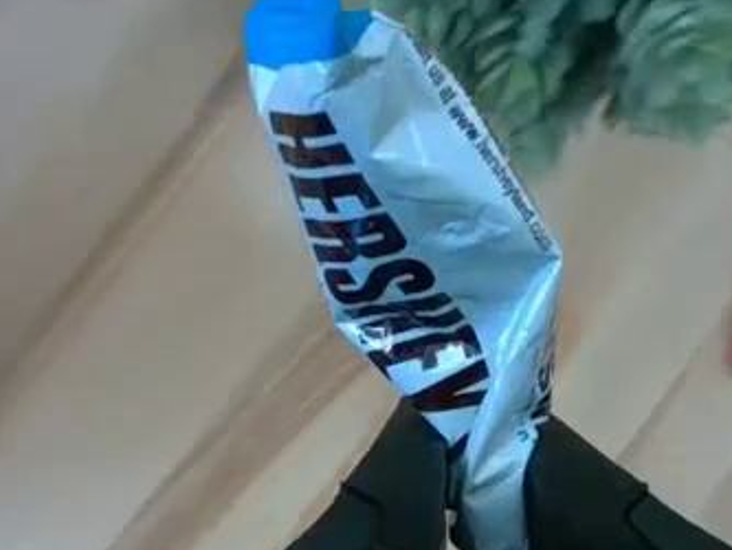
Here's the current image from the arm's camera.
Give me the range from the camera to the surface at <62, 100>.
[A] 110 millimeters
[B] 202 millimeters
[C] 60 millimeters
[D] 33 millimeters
B
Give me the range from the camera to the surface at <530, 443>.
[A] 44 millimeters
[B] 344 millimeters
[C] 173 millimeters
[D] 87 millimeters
D
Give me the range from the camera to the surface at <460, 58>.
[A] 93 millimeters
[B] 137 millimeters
B
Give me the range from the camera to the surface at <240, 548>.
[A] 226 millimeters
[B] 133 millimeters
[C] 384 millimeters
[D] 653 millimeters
A
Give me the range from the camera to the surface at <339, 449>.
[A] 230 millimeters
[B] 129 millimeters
A
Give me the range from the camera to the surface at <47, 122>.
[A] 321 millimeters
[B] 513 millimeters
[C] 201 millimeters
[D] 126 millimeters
C
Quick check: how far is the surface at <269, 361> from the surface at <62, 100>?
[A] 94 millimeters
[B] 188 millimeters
A
